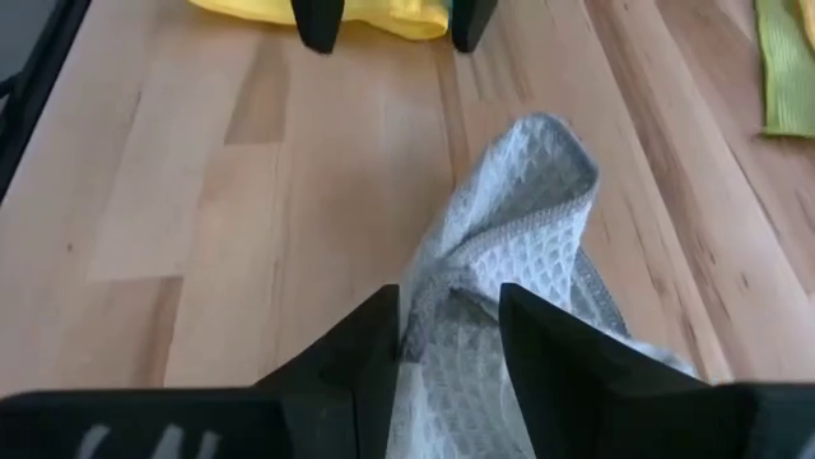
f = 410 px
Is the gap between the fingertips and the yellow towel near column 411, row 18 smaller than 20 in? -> yes
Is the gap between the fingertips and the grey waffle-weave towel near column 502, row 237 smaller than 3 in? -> yes
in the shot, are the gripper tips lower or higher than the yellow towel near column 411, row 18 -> lower
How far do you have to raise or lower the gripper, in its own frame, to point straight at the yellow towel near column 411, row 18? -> up by 3.4 in
